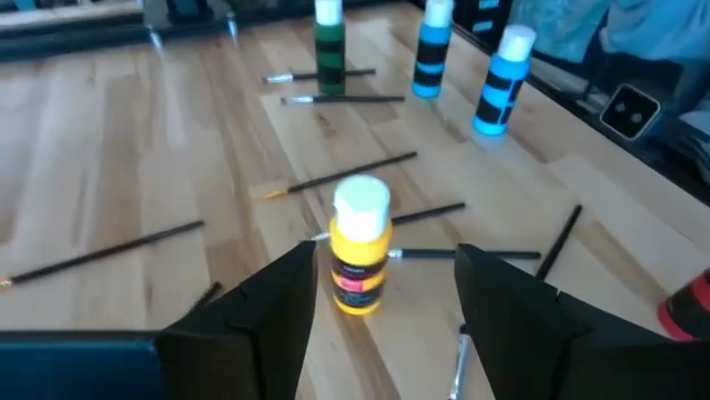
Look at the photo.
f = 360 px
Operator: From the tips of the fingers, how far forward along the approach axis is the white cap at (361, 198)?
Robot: Approximately 67 millimeters.
